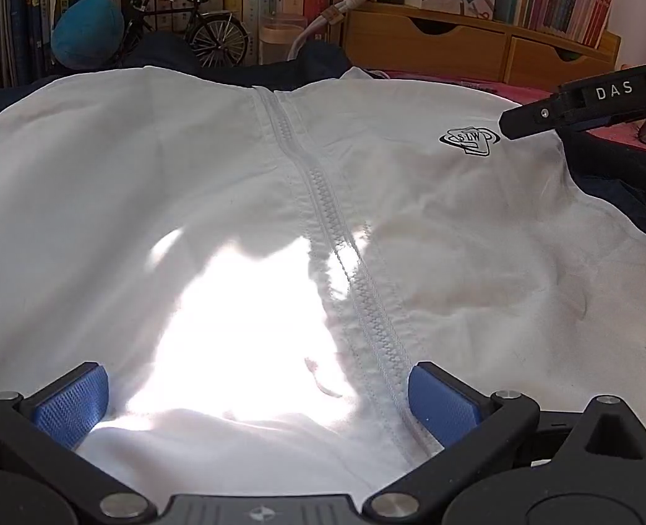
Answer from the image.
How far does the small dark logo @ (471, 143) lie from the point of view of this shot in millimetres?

268 mm

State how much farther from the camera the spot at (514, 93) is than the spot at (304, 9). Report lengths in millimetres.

83 mm

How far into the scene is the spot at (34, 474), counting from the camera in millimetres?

61 mm

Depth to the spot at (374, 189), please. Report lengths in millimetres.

229 mm

